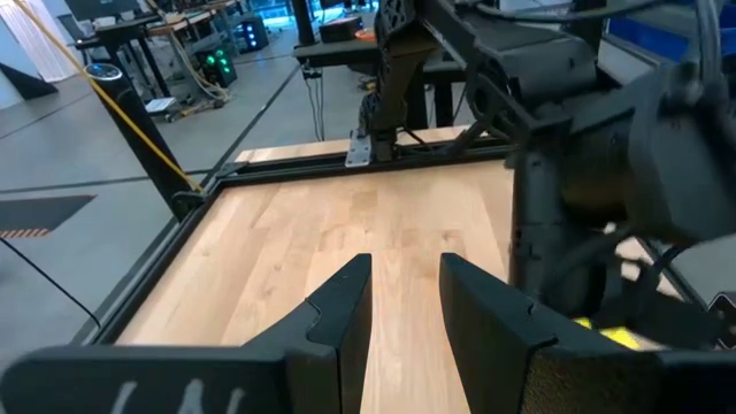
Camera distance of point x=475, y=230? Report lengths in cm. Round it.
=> Estimated at 59 cm.
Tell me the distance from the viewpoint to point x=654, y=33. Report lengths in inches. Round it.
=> I'd estimate 85 in.
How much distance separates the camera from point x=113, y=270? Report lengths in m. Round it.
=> I'd say 2.10 m.
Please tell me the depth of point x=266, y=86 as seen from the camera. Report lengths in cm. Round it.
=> About 465 cm from the camera.
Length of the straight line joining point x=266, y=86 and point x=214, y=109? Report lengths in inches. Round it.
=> About 29 in apart.
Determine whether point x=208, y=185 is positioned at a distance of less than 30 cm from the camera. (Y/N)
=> N
